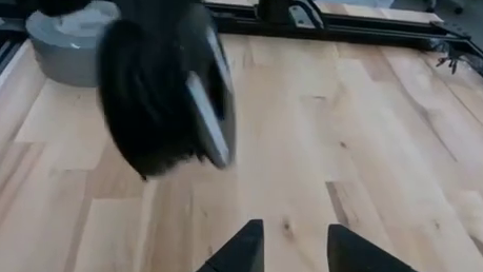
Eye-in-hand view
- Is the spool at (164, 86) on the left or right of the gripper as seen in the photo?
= left
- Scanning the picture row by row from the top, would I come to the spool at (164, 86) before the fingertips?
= yes
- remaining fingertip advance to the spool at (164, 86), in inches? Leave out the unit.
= 2
